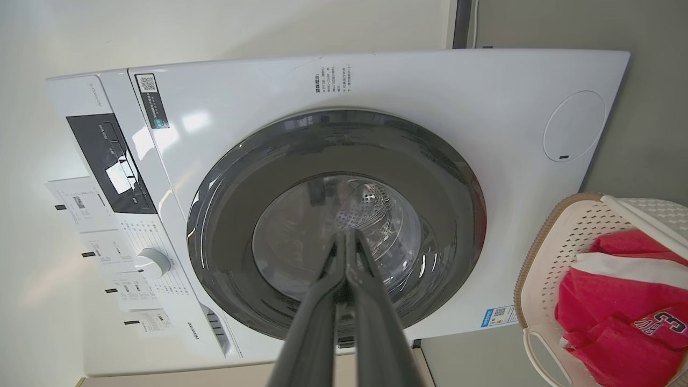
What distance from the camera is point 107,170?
1.236ft

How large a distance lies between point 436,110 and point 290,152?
0.199 m

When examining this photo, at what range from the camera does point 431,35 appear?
26.75 inches

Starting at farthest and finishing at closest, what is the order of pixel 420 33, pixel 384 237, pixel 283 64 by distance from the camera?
pixel 420 33 > pixel 384 237 > pixel 283 64

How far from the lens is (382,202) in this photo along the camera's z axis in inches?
17.42

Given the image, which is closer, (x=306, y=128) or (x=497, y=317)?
(x=306, y=128)

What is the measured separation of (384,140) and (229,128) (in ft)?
0.666

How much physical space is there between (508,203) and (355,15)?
0.552 metres

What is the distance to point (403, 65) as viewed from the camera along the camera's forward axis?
0.320 metres

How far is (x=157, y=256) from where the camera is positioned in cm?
44.9

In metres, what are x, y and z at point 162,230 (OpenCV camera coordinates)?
(-0.294, 0.063, 0.429)

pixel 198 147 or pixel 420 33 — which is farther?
pixel 420 33

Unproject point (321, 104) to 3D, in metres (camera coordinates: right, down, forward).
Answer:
(-0.026, -0.113, 0.339)

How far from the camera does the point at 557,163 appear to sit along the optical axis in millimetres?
399

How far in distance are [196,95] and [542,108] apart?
46.0cm

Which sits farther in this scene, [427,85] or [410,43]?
[410,43]

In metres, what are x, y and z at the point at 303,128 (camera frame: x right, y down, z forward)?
(-0.046, -0.077, 0.317)

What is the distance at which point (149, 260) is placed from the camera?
1.453ft

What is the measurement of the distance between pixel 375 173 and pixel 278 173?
12.9 cm

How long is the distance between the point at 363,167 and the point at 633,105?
400mm

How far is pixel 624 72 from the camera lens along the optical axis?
34.9cm

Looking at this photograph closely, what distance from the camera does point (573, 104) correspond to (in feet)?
1.165

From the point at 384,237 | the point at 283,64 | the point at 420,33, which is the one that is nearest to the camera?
the point at 283,64
